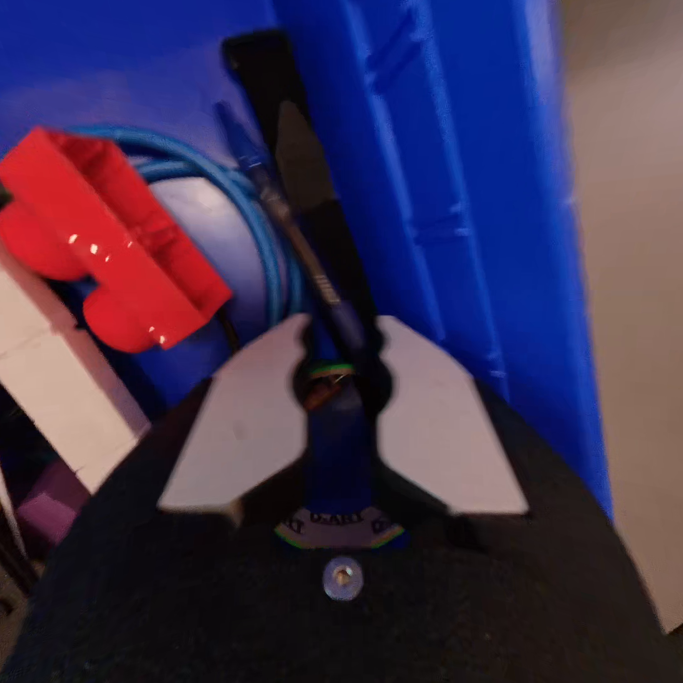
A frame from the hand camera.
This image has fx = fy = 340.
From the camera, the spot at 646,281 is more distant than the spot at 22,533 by 12.1 cm.
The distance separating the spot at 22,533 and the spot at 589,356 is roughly 17.2 cm.
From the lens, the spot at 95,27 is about 12.1 cm away.
